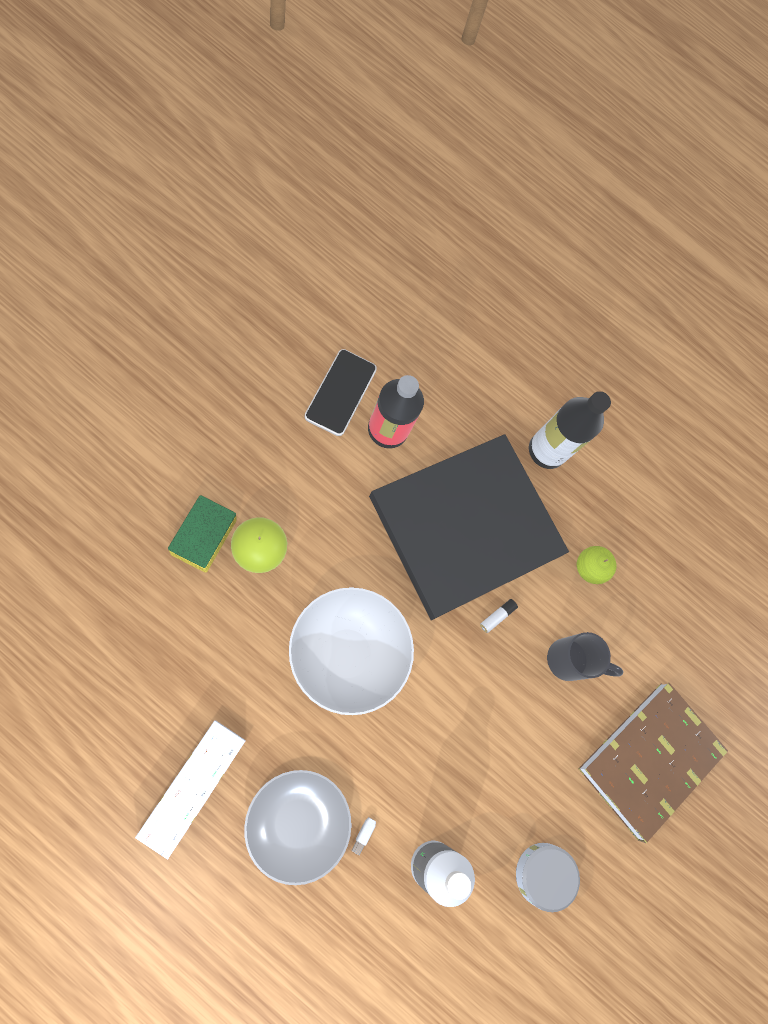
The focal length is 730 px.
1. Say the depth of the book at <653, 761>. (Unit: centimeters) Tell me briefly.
It's about 110.2cm away.
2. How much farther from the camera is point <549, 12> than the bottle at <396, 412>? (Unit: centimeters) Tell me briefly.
Just about 45.0cm.
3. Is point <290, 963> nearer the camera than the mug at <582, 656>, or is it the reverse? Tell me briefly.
Going with point <290, 963>.
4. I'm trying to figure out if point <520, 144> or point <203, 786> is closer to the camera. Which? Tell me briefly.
Point <203, 786>, by the look of it.
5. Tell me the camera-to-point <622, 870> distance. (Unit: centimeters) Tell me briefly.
107.5cm or so.
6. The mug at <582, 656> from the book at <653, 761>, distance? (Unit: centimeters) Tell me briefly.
They're about 18.3cm apart.
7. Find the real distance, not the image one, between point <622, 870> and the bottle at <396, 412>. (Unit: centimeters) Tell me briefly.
Roughly 75.2cm in a straight line.
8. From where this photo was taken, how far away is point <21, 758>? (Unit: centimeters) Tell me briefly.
It's roughly 98.1cm from the lens.
